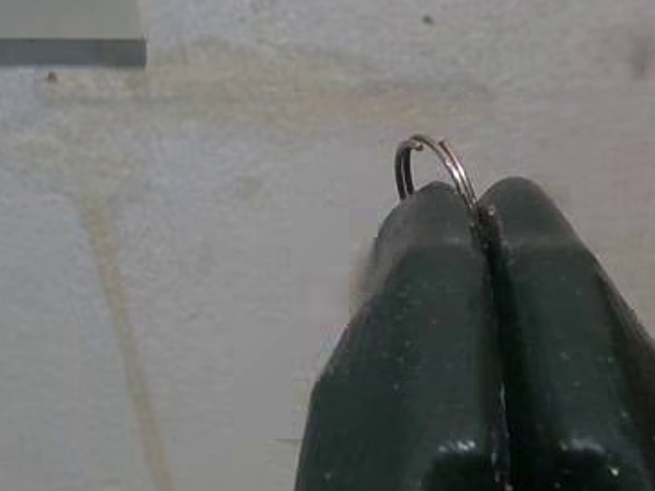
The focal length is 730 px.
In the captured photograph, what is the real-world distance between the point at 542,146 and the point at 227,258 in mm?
129

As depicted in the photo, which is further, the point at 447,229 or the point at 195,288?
the point at 195,288

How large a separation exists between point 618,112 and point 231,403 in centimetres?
20.6

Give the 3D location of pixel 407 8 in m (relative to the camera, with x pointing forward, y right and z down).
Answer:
(0.235, 0.026, -0.079)

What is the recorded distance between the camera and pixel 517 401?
0.063 m

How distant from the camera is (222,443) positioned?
1.147 feet

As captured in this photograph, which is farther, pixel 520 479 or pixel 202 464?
pixel 202 464

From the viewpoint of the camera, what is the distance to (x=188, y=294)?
0.305 m

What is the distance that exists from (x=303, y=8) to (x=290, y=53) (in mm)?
16

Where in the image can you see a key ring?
[436, 159]

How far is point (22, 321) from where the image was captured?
31.9 centimetres

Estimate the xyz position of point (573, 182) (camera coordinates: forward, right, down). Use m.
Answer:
(0.265, 0.092, -0.023)

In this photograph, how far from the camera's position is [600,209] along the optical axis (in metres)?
0.270

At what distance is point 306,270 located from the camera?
0.295 m

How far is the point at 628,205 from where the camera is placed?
26.8cm

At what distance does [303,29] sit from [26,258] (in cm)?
14.6

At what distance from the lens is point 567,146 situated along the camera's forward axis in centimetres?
25.7

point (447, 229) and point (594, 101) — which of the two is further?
point (594, 101)
